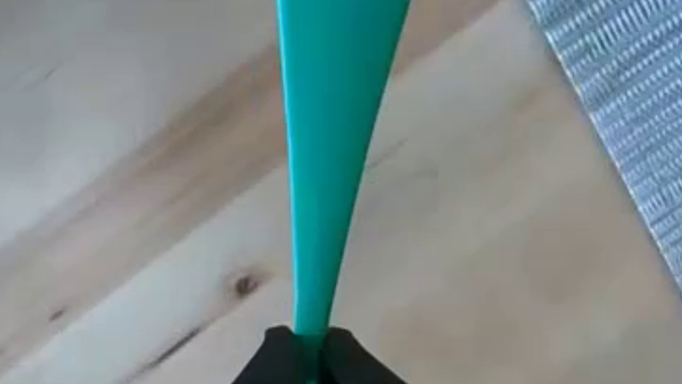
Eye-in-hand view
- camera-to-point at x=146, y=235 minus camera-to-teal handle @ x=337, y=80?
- The point at x=146, y=235 is farther by 4.2 centimetres.
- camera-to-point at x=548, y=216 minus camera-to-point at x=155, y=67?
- The point at x=548, y=216 is farther by 3.0 centimetres.
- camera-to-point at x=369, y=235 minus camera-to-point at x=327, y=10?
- The point at x=369, y=235 is farther by 5.7 centimetres.
